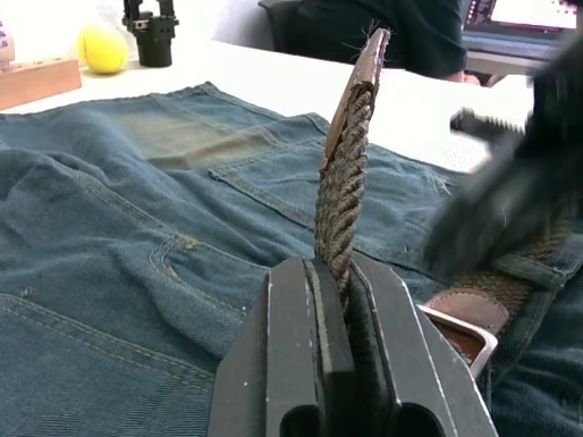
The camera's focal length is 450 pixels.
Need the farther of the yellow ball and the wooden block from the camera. yellow ball
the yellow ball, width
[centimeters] 6.4
